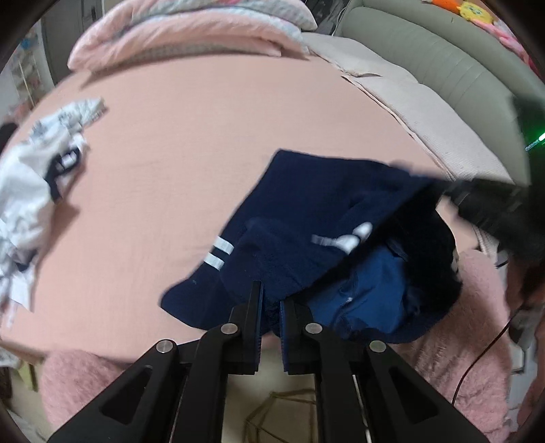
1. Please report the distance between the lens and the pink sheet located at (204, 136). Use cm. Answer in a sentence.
It's about 29.9cm away.
